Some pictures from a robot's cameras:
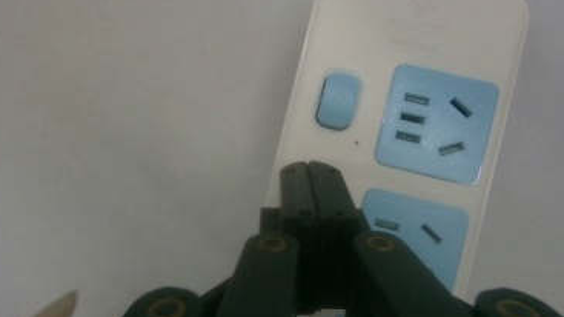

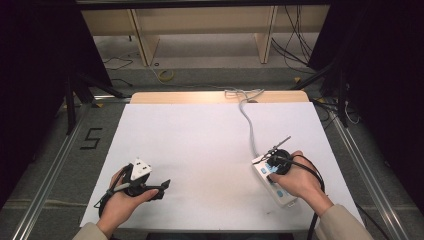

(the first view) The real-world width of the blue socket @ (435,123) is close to 3.4 centimetres.
